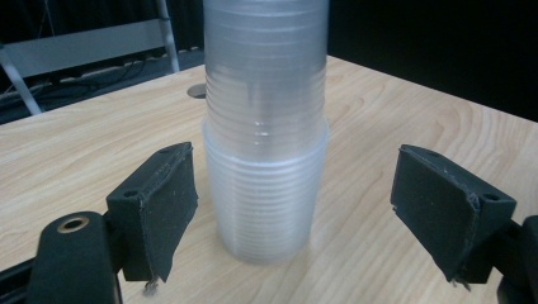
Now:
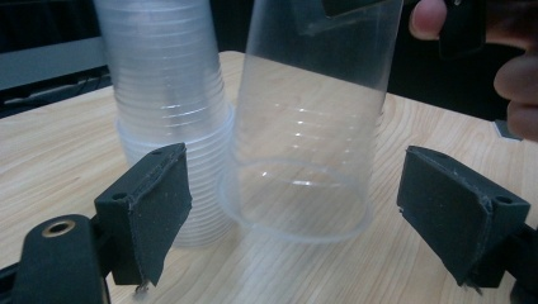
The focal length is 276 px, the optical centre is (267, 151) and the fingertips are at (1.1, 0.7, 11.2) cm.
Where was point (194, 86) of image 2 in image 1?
[294, 104]
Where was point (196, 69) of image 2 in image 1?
[299, 84]
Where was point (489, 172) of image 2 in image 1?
out of view
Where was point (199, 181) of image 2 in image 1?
[282, 202]
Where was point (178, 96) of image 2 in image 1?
[274, 114]
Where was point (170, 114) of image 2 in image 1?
[263, 131]
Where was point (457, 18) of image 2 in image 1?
out of view
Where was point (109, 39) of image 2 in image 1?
[211, 43]
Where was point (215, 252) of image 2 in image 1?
[287, 272]
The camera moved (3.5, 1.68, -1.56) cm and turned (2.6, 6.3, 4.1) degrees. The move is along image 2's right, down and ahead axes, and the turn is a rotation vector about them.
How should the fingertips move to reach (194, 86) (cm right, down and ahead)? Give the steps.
Same point in image 1: (294, 104)
Lens distortion: small
With the camera's turn undone = (294, 104) rotated by (-2.6, -6.3, -4.1) degrees = (261, 116)
Disparity in x = 261 - 194 = 67 px
Pixels from centre = 261 - 267 = -6 px
Depth = (focal length * move right - pixels from centre * move ahead) / disparity = (276 * 3.5 - (-6) * (-1.56)) / 67 = (966 - 9.36) / 67 = 956.64 / 67 = 14.3 cm
Right of the camera = (x - centre x) * depth / focal length = (194 - 267) * 14.3 / 276 = -3.8 cm
Down from the camera = (y - centre y) * depth / focal length = (86 - 151) * 14.3 / 276 = -3.4 cm
Offset = (right, down, depth) - fingertips = (-3.8, -3.4, 14.3) - (1.1, 0.7, 11.2) = (-4.9, -4.1, 3.1) cm
Is that point where the fingertips would close? no
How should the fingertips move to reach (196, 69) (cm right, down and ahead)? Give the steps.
Same point in image 1: (299, 84)
Lens distortion: small
With the camera's turn undone = (299, 84) rotated by (-2.6, -6.3, -4.1) degrees = (264, 96)
Disparity in x = 264 - 196 = 68 px
Pixels from centre = 264 - 267 = -3 px
Depth = (focal length * move right - pixels from centre * move ahead) / disparity = (276 * 3.5 - (-3) * (-1.56)) / 68 = (966 - 4.68) / 68 = 961.32 / 68 = 14.1 cm
Right of the camera = (x - centre x) * depth / focal length = (196 - 267) * 14.1 / 276 = -3.6 cm
Down from the camera = (y - centre y) * depth / focal length = (69 - 151) * 14.1 / 276 = -4.2 cm
Offset = (right, down, depth) - fingertips = (-3.6, -4.2, 14.1) - (1.1, 0.7, 11.2) = (-4.7, -4.9, 2.9) cm
Is that point where the fingertips would close? no
